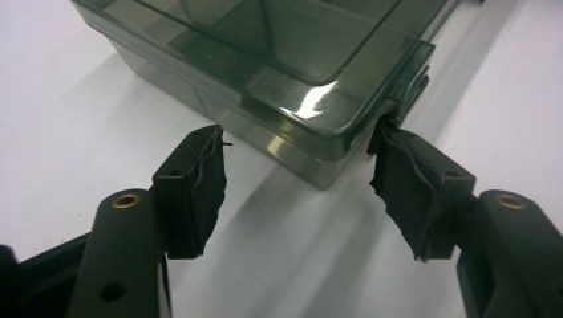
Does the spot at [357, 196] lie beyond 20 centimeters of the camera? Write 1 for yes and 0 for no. 0
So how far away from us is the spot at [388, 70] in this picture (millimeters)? From where the picture was taken, the spot at [388, 70] is about 87 millimeters away.
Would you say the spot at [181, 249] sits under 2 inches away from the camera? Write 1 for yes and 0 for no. 0
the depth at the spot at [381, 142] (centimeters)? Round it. Seen from the camera, the spot at [381, 142] lies at a depth of 9 centimeters.
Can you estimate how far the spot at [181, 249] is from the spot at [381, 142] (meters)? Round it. Between the spot at [381, 142] and the spot at [181, 249], the distance is 0.07 meters.
